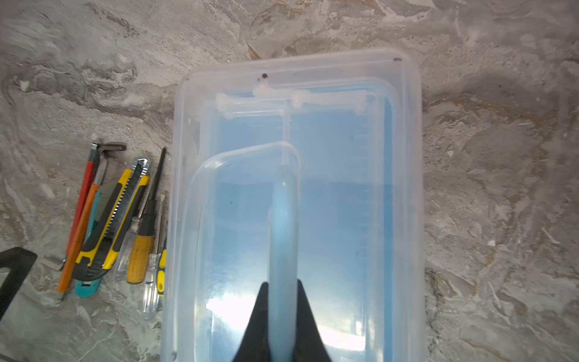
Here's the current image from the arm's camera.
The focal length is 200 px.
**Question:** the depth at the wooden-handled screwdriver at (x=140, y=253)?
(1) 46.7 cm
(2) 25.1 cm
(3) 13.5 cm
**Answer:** 2

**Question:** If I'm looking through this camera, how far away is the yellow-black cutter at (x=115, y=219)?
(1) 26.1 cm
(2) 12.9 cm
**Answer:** 1

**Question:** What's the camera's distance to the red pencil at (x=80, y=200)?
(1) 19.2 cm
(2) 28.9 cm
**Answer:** 2

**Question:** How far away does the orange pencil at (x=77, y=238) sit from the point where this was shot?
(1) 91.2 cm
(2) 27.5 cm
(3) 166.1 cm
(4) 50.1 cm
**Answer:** 2

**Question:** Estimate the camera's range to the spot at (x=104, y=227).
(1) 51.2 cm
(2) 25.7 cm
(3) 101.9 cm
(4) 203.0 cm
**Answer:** 2

